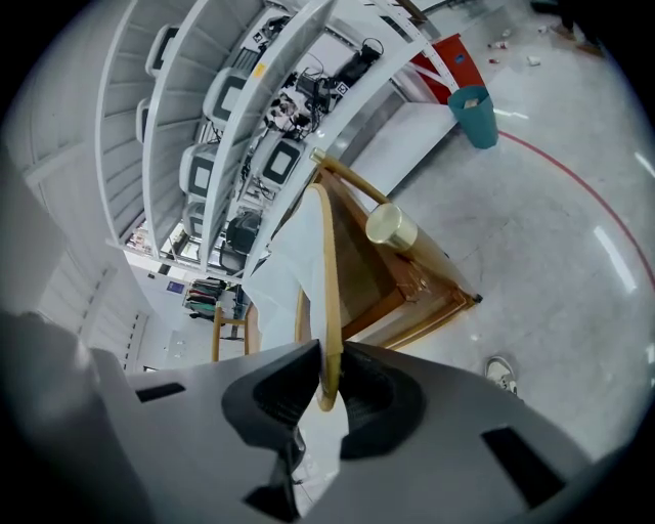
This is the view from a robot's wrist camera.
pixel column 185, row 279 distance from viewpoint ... 345.5 cm.
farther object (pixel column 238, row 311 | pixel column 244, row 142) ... Pixel column 238, row 311.
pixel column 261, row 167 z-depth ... 75.9 cm.
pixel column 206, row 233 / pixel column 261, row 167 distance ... 52.8 cm.
